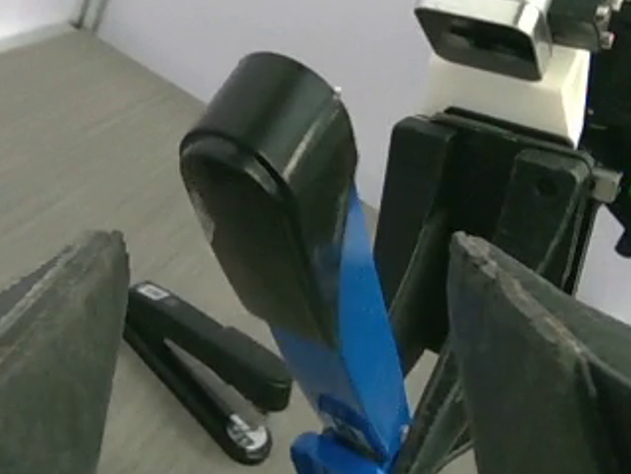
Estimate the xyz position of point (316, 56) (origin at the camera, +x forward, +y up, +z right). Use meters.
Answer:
(0.896, 0.213, 0.001)

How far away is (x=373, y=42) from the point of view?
86.7cm

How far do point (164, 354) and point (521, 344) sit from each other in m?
0.480

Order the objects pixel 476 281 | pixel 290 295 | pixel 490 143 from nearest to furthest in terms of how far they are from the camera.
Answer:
pixel 476 281 < pixel 290 295 < pixel 490 143

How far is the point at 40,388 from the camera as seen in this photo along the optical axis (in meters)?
0.100

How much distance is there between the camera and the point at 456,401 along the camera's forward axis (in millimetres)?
258

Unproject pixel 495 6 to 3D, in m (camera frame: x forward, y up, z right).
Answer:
(0.242, 0.073, 0.058)

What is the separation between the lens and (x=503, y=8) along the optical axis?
24.1cm

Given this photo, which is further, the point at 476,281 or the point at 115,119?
the point at 115,119

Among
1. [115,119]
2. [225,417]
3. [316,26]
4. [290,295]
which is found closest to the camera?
[290,295]

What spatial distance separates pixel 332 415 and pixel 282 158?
11.0 centimetres

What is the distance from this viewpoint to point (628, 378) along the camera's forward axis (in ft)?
0.265

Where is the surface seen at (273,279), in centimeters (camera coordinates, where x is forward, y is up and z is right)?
(16.2, -0.8, -0.9)

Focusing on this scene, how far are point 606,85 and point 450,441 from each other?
162 mm

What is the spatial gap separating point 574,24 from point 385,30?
63.4cm

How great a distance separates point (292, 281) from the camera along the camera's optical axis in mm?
159

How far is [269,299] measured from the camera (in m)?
0.171

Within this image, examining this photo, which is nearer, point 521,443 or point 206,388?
point 521,443

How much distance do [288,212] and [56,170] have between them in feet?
1.959

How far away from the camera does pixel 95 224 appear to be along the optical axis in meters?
0.657

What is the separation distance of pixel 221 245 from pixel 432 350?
0.559 ft

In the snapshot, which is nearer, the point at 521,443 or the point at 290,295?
the point at 521,443

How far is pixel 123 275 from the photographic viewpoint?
0.485 feet
